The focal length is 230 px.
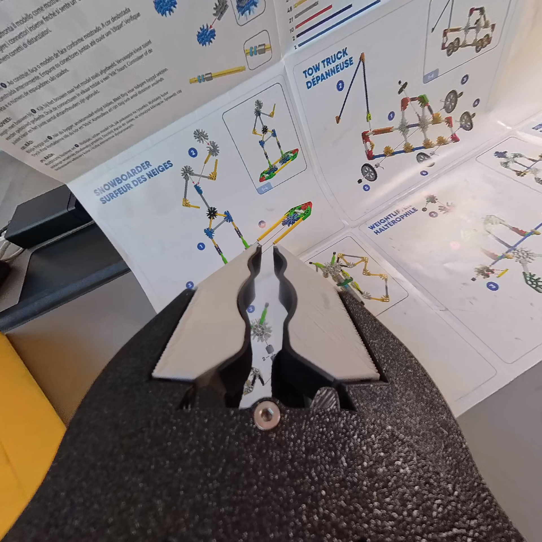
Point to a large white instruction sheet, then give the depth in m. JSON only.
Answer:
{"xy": [322, 205], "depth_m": 0.213}

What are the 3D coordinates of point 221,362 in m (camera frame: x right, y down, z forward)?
(-0.015, 0.027, 0.067)

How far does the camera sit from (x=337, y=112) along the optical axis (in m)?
0.191

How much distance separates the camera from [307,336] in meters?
0.076

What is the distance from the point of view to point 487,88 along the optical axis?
0.212 meters

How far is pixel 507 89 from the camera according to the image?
8.60 inches

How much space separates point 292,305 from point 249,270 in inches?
1.10

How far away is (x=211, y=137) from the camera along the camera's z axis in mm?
177

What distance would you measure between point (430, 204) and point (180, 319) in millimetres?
224

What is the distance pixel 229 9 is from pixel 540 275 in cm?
26.1

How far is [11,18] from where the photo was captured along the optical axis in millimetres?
106

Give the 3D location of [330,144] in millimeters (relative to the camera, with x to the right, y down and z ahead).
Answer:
(53, -113, 202)

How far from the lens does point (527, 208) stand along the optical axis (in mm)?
180

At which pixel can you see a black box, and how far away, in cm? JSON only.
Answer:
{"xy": [41, 217], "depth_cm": 29.2}

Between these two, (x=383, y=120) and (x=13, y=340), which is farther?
(x=13, y=340)

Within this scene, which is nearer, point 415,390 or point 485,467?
point 415,390

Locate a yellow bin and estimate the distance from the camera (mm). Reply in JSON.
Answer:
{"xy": [20, 410], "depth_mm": 161}

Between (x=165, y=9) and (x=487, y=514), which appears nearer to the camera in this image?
(x=487, y=514)

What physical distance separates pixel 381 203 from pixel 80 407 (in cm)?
23.7

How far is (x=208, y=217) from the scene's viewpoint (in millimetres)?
201
